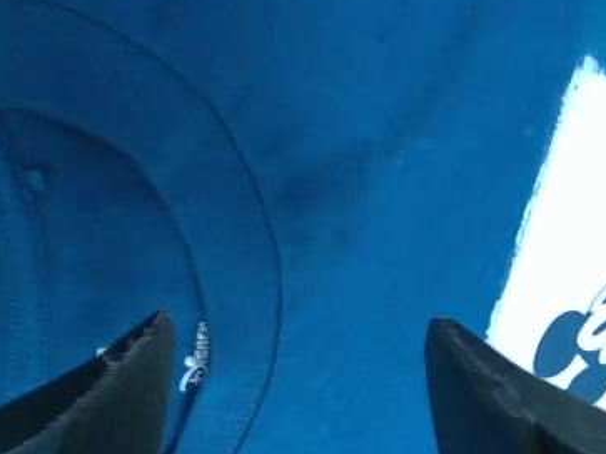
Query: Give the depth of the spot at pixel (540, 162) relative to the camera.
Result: about 204 mm
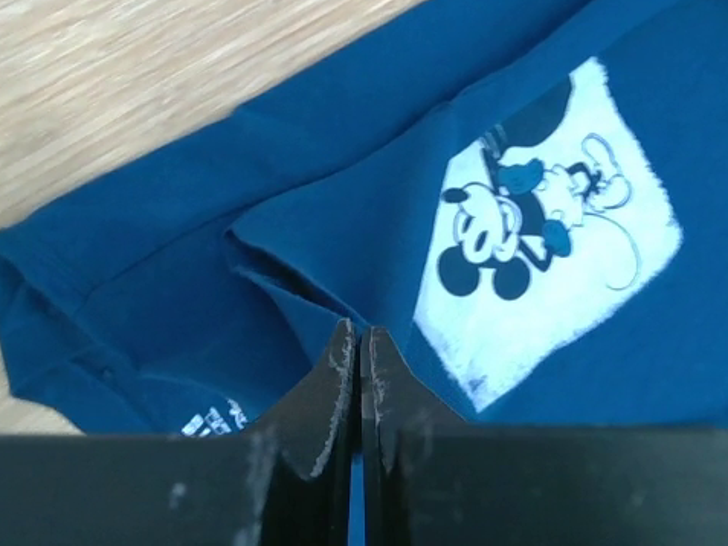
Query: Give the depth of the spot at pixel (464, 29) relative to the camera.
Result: about 339 mm
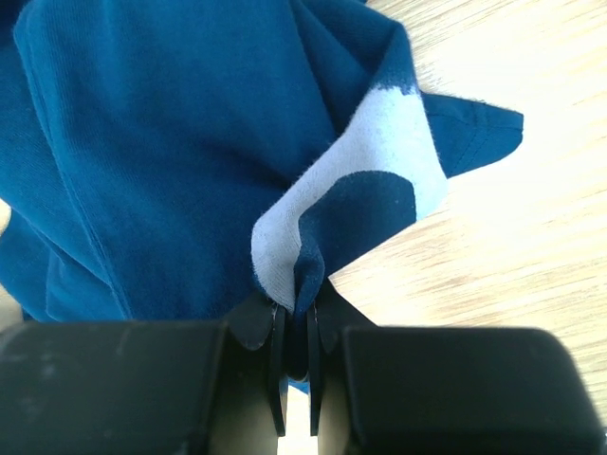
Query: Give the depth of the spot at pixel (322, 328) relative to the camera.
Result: about 82 mm
